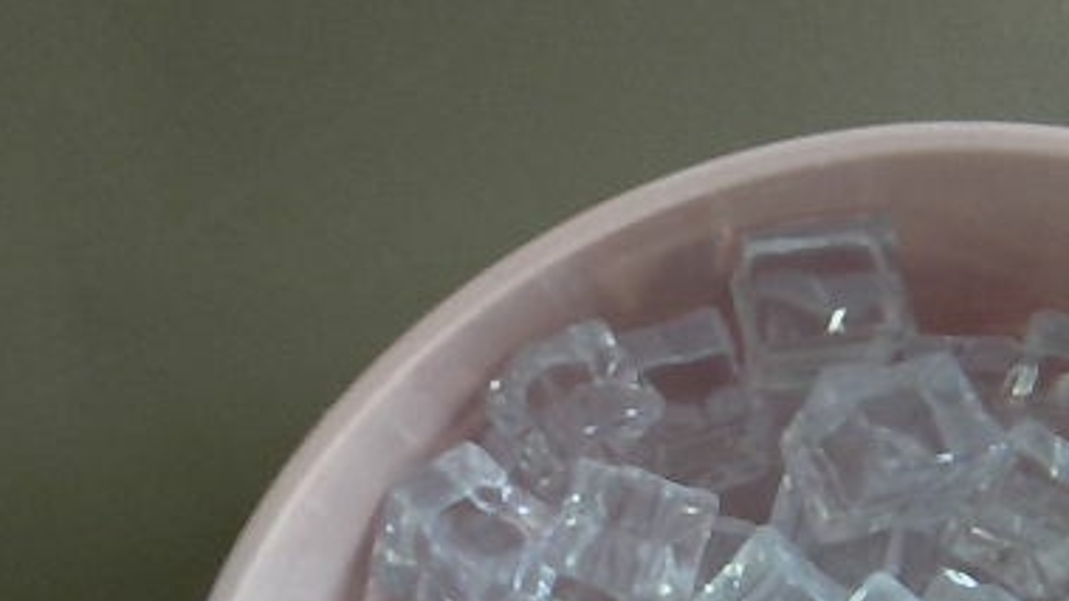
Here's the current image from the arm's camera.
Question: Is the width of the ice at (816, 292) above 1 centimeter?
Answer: yes

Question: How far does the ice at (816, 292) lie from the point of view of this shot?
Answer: 189 millimeters

